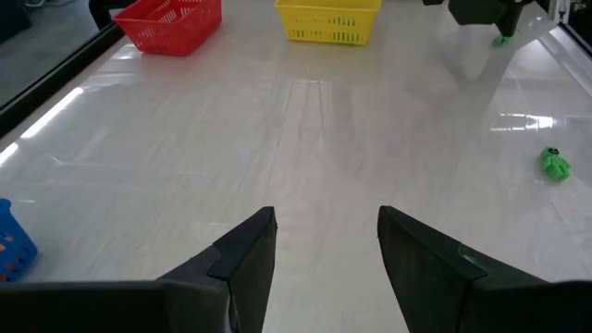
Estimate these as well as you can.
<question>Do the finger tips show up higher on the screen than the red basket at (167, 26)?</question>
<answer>no</answer>
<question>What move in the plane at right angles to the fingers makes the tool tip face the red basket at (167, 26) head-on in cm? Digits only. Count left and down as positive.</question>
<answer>(19.4, -10.2)</answer>
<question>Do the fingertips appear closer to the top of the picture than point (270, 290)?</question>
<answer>yes</answer>
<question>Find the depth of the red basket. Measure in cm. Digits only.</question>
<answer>41.5</answer>
